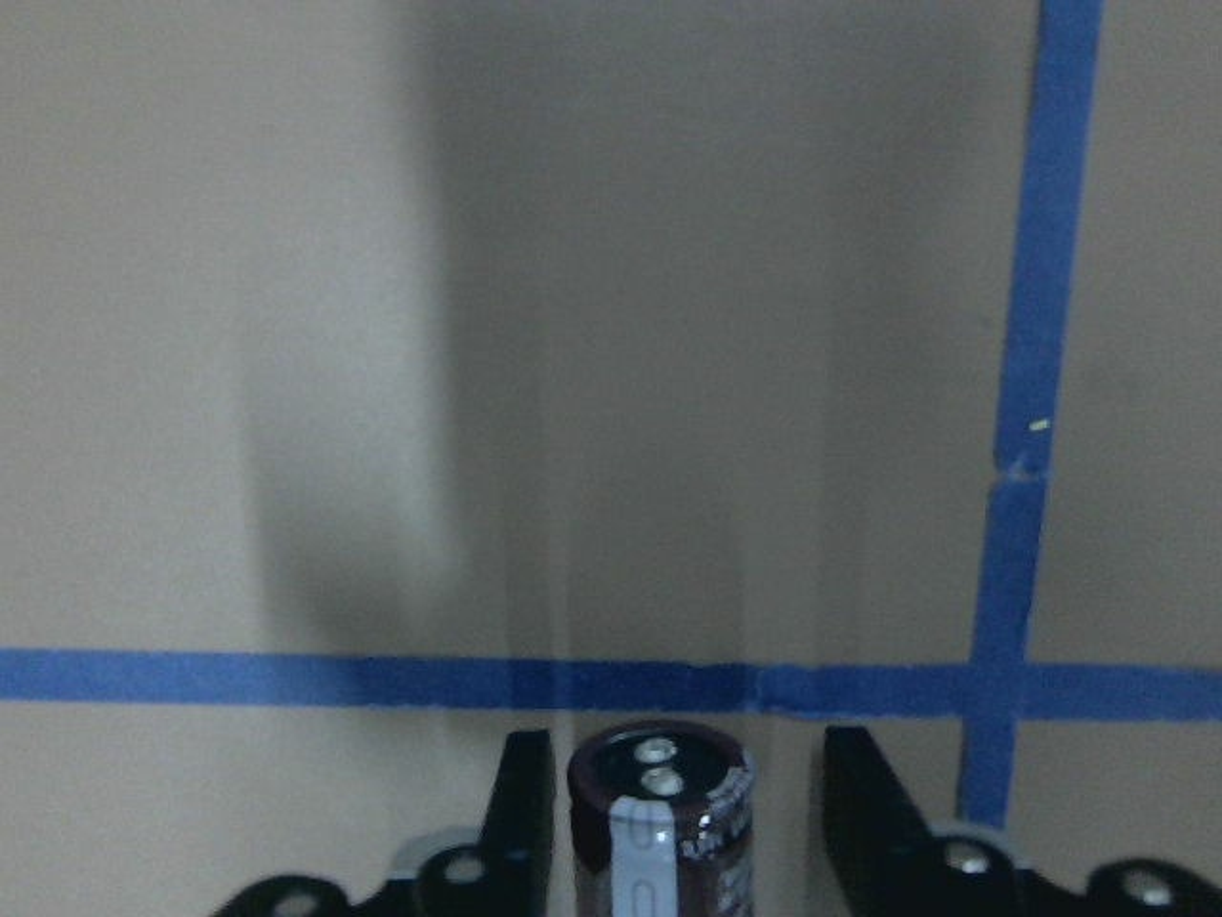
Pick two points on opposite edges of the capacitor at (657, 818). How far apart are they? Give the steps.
Real span ≈ 2.7 cm
Edges: (571, 818), (751, 818)
Span in pixels = 751 − 571 = 180 px
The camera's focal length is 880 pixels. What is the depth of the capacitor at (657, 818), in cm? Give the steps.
Distance from the camera = focal length × real span ÷ span in pixels = 880 × 2.7 ÷ 180 = 13.2 cm
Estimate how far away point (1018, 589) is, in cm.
15.6
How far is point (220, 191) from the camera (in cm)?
14.2
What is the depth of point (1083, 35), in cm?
14.0
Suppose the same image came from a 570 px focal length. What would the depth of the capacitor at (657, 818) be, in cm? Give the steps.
Distance from the camera = focal length × real span ÷ span in pixels = 570 × 2.7 ÷ 180 = 8.6 cm
